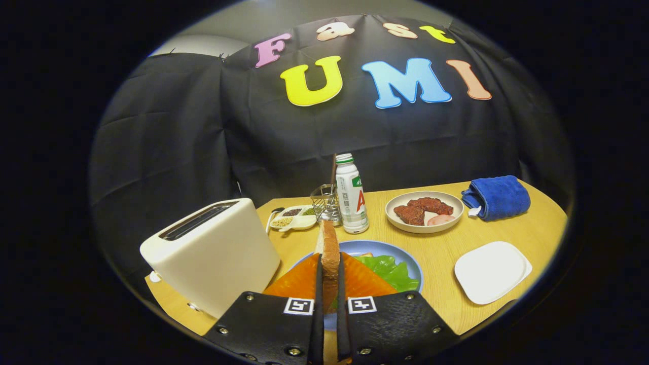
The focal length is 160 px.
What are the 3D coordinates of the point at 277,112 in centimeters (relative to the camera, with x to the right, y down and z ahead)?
(-25.0, -40.0, 68.0)

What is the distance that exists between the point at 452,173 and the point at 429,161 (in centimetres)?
13.1

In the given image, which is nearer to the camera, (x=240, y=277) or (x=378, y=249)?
(x=240, y=277)

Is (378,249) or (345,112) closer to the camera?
(378,249)

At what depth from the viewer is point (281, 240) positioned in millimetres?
390

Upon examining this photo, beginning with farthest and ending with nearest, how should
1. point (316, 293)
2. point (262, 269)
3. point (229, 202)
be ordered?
point (229, 202), point (262, 269), point (316, 293)

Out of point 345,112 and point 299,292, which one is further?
point 345,112

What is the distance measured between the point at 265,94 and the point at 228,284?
0.891 m

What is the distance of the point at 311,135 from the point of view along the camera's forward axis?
2.214 feet

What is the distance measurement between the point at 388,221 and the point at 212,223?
1.234 feet

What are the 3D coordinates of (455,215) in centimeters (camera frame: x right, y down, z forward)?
(30.2, 8.1, 29.5)

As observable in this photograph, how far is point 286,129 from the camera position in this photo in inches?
27.24

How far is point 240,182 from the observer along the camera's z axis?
2.820ft

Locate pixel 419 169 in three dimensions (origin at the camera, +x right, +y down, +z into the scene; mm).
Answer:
(374, -76, 600)

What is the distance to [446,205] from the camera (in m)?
0.340

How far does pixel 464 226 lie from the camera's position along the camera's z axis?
255 millimetres

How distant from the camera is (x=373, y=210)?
476mm

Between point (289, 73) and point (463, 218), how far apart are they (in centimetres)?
96.6

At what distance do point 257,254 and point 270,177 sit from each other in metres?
0.631

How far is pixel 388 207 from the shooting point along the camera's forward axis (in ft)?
1.352

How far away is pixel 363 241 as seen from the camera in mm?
272

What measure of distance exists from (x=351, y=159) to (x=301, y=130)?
437mm

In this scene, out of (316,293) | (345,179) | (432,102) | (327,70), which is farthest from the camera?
(327,70)
